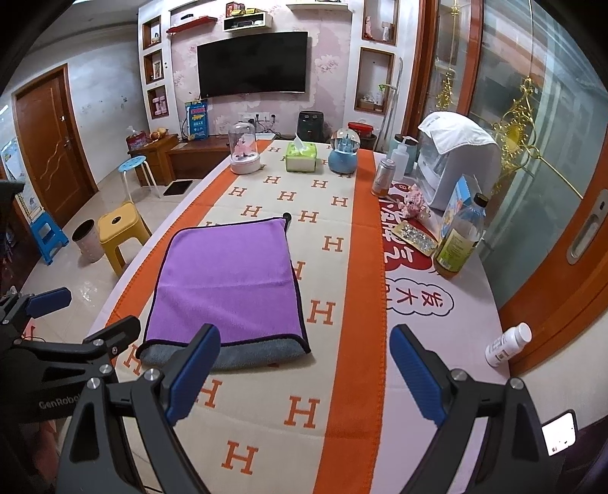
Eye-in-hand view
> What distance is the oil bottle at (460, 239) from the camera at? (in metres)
The depth is 0.388 metres.
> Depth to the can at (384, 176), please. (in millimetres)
Around 609 millimetres.
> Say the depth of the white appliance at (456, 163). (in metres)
The depth is 0.492 metres.
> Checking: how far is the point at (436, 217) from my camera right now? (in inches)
The depth is 24.1 inches.
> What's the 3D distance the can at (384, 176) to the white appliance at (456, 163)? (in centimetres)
They're about 21.8 centimetres apart.
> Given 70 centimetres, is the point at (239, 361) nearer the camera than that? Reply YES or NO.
YES
